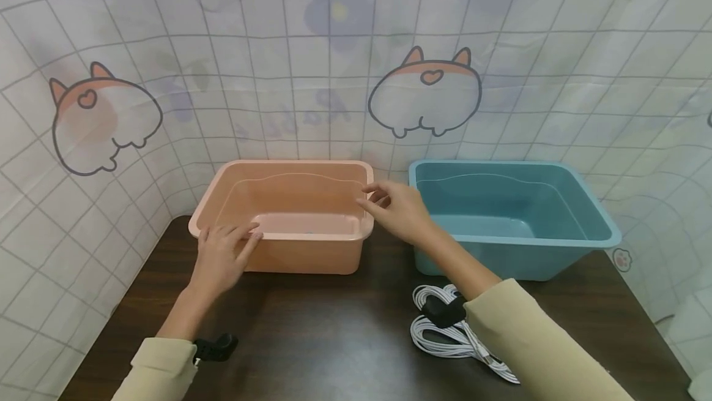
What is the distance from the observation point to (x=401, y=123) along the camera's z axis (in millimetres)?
592

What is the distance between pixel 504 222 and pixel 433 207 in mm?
177

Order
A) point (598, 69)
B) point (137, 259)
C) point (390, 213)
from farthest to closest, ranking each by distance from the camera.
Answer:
1. point (137, 259)
2. point (598, 69)
3. point (390, 213)

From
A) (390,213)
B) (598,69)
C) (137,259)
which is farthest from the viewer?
(137,259)

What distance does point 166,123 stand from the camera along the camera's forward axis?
1.987ft

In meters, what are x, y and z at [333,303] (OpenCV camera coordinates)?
(-0.043, 0.222, 0.584)

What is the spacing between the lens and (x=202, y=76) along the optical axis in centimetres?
56.1

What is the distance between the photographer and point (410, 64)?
1.705ft

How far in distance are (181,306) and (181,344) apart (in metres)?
0.058

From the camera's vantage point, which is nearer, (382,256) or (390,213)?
(390,213)

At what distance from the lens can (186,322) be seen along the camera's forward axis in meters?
0.372

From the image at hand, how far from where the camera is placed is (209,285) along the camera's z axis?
40.3cm

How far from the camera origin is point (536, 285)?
25.41 inches

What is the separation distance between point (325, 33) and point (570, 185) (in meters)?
0.534

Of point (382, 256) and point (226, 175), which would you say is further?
point (382, 256)

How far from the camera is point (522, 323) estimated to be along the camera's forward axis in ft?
0.915

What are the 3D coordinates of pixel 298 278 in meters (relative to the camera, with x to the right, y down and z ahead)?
(-0.121, 0.181, 0.632)

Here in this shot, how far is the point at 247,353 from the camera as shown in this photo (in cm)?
51.0

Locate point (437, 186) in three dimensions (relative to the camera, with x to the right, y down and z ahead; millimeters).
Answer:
(209, -39, 792)

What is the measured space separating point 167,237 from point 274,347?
41.8 cm

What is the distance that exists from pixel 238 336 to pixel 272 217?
32.1 cm

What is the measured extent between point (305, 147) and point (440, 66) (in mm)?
310
